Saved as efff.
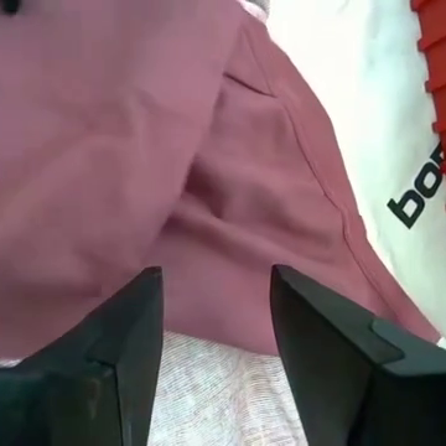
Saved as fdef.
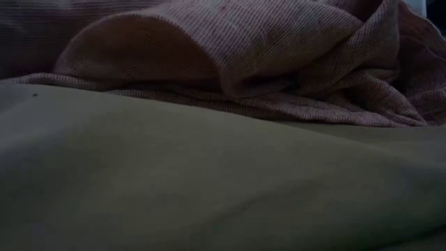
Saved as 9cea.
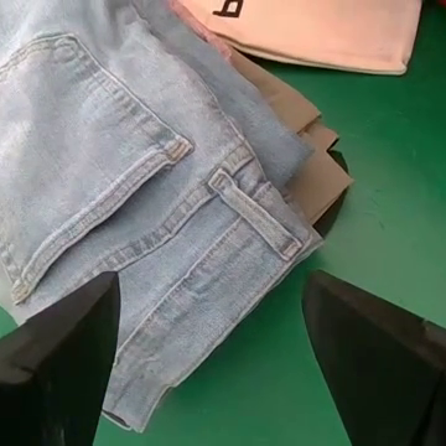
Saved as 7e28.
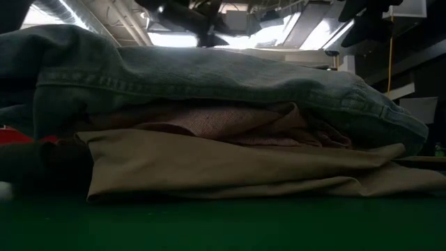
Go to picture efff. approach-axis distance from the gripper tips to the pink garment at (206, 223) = 3.9 centimetres
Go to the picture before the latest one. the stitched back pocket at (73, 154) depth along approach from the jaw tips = 17.3 centimetres
